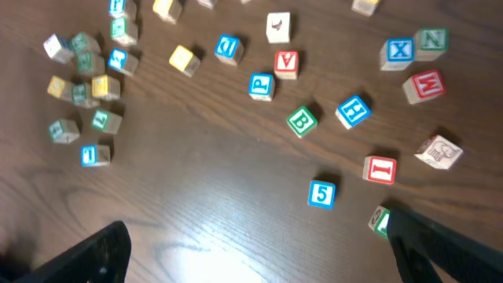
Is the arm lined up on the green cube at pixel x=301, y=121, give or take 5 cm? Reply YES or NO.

NO

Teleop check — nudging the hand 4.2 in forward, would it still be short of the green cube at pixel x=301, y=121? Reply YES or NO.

YES

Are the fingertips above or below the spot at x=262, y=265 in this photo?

Above

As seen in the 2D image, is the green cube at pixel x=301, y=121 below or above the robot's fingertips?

Above

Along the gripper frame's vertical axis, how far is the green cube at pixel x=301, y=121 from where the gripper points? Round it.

Down by 2 in

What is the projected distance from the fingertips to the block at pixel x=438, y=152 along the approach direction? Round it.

About 7 in

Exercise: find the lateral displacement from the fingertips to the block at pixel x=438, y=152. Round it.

Right by 9 in

